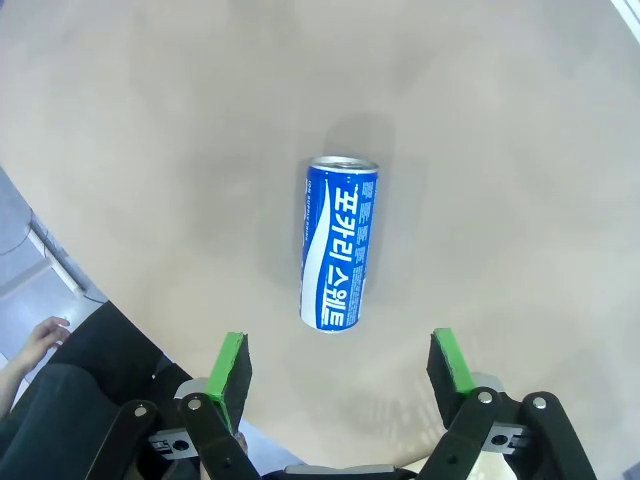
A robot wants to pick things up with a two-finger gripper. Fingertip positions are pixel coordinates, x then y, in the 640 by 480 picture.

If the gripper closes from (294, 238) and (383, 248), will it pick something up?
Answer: Yes

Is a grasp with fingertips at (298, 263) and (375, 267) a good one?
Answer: Yes

